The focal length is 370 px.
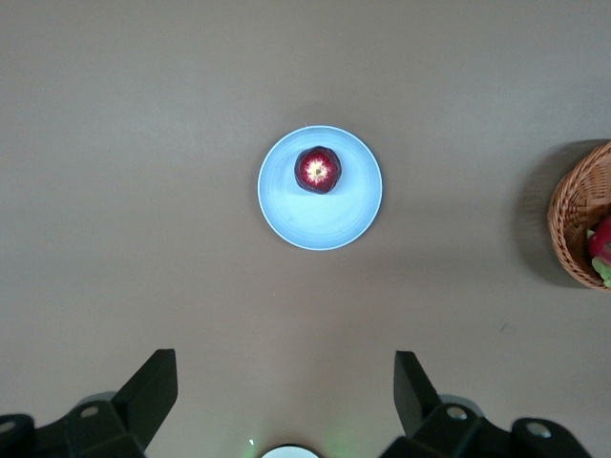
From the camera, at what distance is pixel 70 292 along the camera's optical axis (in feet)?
2.171

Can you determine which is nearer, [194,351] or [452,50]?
[452,50]

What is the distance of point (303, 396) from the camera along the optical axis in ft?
2.281

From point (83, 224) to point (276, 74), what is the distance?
41.6cm

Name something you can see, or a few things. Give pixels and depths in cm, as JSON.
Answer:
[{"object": "blue plate", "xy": [319, 215], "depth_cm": 62.0}, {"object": "apple", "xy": [318, 171], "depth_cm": 52.7}]

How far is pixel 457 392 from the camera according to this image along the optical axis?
0.687m

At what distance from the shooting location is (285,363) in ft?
2.238

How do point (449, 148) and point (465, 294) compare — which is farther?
point (465, 294)

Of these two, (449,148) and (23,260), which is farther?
(23,260)

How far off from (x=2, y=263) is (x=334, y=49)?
682 mm

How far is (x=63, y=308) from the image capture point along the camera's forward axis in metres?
0.669

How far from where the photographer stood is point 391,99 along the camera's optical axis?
23.11 inches

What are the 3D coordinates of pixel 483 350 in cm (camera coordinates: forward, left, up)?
(67.0, -31.9, -21.4)

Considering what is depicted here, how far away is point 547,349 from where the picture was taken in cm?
66.8

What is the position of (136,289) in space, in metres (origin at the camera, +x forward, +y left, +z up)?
(0.659, 0.307, -0.101)

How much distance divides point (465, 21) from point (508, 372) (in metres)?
0.607

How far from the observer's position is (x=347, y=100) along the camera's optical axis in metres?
0.588

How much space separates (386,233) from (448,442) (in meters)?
0.550
